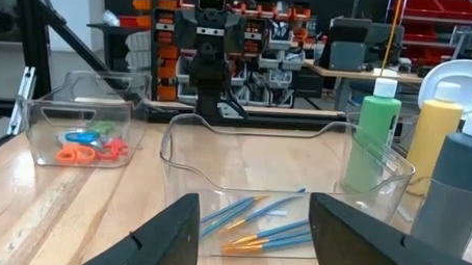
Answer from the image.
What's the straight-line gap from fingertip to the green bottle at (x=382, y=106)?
The gap is 0.407 m.
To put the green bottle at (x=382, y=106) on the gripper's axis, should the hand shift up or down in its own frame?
Go down.
